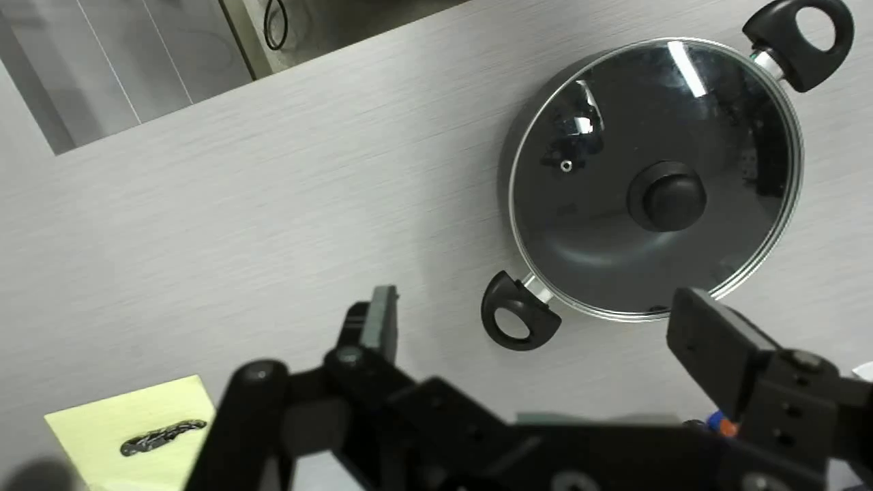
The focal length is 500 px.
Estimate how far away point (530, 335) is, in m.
0.500
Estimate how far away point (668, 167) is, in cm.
41.2
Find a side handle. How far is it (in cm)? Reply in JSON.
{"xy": [541, 324], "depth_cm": 49.2}
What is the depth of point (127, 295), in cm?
61.5
